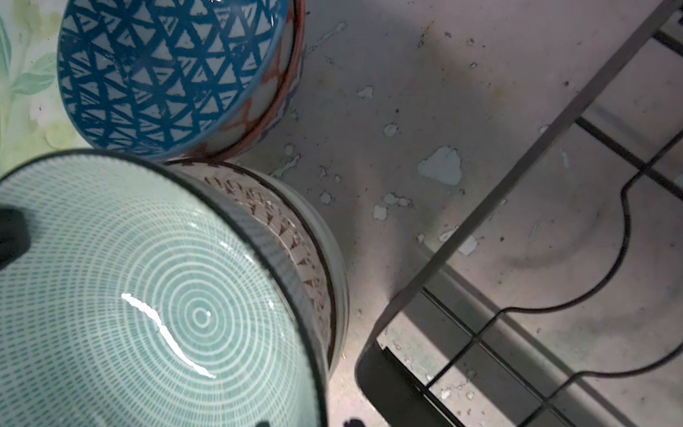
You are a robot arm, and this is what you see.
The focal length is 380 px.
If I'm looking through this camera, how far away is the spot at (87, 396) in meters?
0.118 m
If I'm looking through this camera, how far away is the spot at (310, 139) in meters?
0.215 m
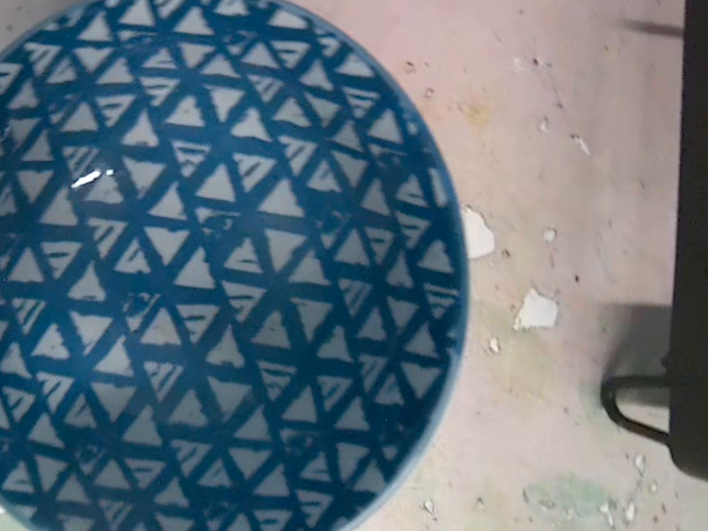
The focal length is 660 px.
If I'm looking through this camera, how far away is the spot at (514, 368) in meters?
0.257 m
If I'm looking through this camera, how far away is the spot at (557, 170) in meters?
0.259 m
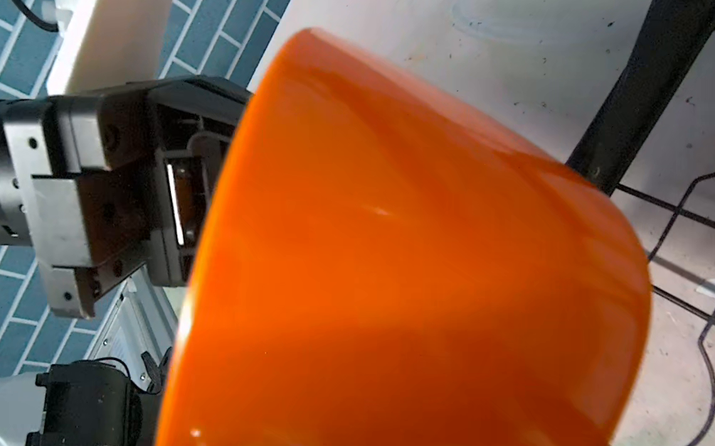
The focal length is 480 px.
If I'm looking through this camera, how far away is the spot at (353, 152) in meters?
0.075 m
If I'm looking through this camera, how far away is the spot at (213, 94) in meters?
0.154 m
